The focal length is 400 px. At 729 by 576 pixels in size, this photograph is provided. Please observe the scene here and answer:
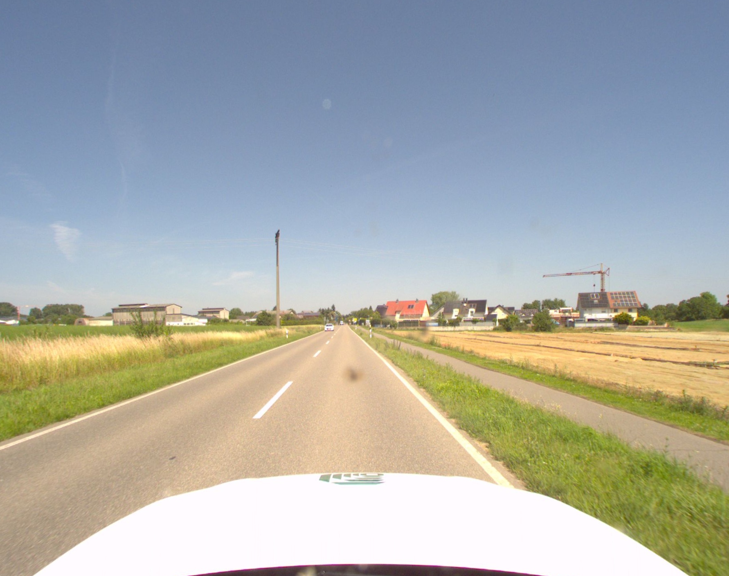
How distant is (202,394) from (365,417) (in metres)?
4.26

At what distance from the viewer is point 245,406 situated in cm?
721

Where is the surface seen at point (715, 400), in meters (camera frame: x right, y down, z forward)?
(9.34, 2.99, 10.87)

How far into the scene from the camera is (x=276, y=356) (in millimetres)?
18781

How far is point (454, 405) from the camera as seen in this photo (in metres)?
6.97

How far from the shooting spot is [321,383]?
10.0 meters

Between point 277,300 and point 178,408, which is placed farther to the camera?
point 277,300

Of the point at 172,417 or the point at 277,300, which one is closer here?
the point at 172,417

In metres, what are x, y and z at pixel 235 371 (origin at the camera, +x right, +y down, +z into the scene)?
(-4.36, 2.76, 12.96)

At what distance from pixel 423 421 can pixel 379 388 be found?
3260 mm

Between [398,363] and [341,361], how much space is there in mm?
2516

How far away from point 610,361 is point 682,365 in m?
2.94

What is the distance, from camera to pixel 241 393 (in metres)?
8.62

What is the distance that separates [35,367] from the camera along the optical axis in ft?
33.9

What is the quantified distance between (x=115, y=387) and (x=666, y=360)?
86.1 feet

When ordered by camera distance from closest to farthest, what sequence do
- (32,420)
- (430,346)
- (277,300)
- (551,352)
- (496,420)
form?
(496,420)
(32,420)
(551,352)
(430,346)
(277,300)

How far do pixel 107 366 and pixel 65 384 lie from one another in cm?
334

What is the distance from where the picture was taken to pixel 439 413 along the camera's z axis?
669cm

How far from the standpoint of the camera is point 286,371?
12446 millimetres

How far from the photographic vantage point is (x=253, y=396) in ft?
26.9

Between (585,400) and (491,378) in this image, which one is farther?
(491,378)

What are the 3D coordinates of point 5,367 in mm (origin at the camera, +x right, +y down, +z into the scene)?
(-9787, 2113, 10175)

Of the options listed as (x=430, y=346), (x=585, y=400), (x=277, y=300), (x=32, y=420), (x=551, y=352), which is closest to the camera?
(x=32, y=420)
